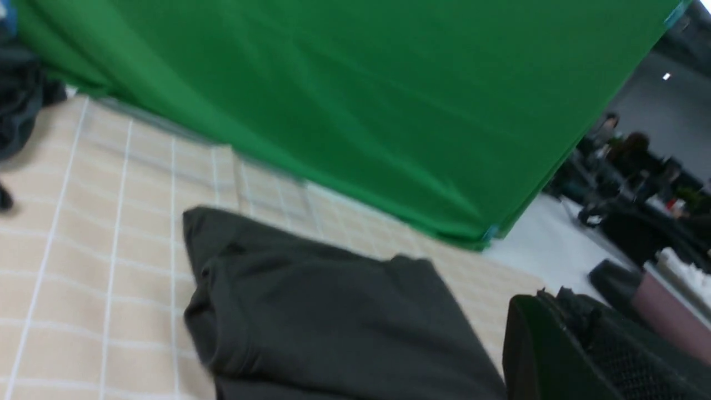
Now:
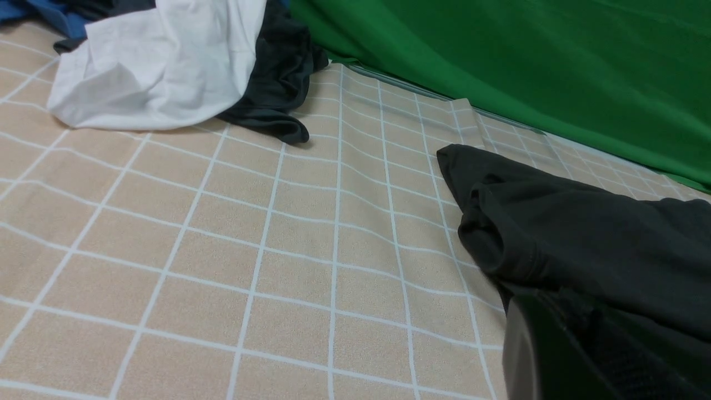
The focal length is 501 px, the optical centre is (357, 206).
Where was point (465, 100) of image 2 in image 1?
[229, 147]
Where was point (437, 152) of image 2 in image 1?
[184, 213]
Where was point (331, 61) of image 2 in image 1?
[73, 92]
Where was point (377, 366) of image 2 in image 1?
out of view
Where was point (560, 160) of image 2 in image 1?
[315, 214]
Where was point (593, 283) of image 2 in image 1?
[305, 368]
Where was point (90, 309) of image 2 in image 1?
out of view
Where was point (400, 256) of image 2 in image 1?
[106, 355]
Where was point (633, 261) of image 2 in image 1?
[352, 332]
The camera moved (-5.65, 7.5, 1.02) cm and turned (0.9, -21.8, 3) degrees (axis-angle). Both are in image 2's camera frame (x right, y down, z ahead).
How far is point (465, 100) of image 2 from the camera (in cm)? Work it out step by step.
In image 1: (229, 147)
Lens distortion: small
Without the rotation = (229, 147) rotated by (-0.9, 21.8, -3) degrees = (420, 158)
Shift in y = 158 − 100 = 58 px
Pixels from centre = 158 − 206 = -48 px
Depth = (focal length × move down − pixels from centre × move ahead) ÷ shift = (501 × 7.5 − (-48) × 1.02) ÷ 58 = (3757.5 − (-48.96)) ÷ 58 = 3806.46 ÷ 58 = 65.6 cm
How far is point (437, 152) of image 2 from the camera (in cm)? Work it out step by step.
In image 1: (184, 213)
Lens distortion: small
Without the rotation = (184, 213) rotated by (-0.9, 21.8, -3) degrees = (382, 224)
Shift in y = 224 − 152 = 72 px
Pixels from centre = 224 − 206 = 18 px
Depth = (focal length × move down − pixels from centre × move ahead) ÷ shift = (501 × 7.5 − 18 × 1.02) ÷ 72 = (3757.5 − 18.36) ÷ 72 = 3739.14 ÷ 72 = 51.9 cm
